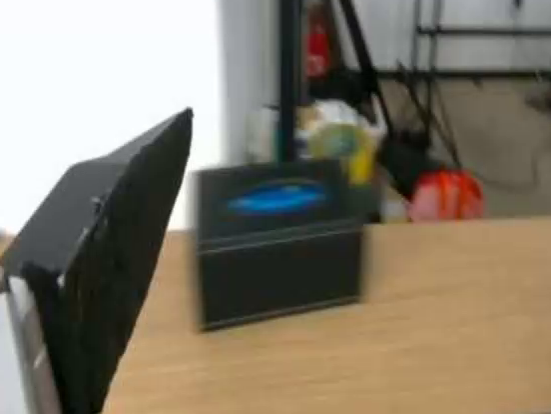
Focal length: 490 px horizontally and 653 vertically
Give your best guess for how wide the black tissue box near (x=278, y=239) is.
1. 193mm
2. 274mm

1.

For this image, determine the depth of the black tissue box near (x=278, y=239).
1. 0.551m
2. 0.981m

1.

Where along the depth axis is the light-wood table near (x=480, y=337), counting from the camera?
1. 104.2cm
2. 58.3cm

2.

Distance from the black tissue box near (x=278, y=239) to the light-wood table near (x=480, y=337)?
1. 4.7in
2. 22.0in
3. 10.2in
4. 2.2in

3.

